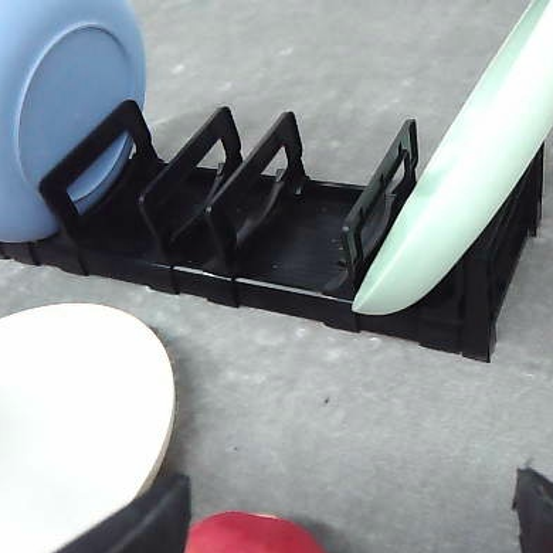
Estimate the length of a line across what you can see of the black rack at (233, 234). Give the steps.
Physical size ≈ 13.6 cm
Edges: (243, 305), (284, 114)
Size in the image = √((284 − 243)² + (305 − 114)²) = 195 px
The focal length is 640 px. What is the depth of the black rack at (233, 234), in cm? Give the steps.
Distance = focal length × physical size / size in the image = 640 × 13.6 / 195 = 44.6 cm
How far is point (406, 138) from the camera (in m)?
0.421
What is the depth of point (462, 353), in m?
0.369
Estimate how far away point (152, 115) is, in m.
0.626
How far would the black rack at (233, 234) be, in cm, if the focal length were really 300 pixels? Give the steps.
Distance = focal length × physical size / size in the image = 300 × 13.6 / 195 = 20.9 cm
